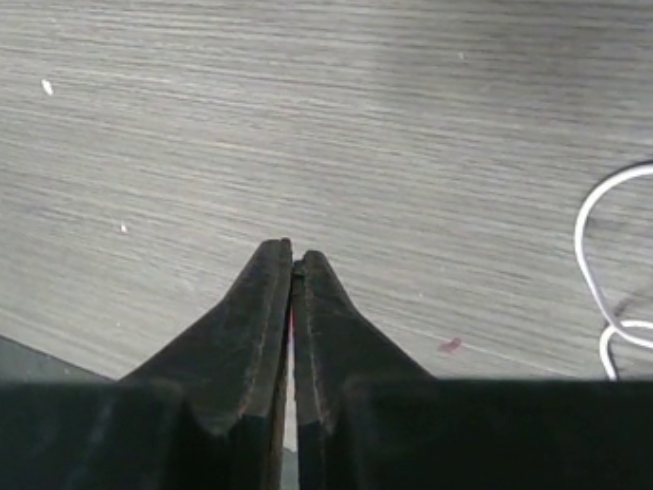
1. So how far away from us is pixel (65, 54) in this picture? Report lengths in centimeters.
21.6
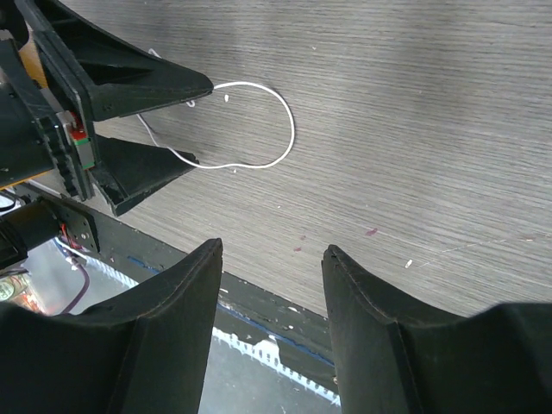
2. So how far away from us is pixel (452, 373) in this picture? Report lengths in centimeters.
4.6
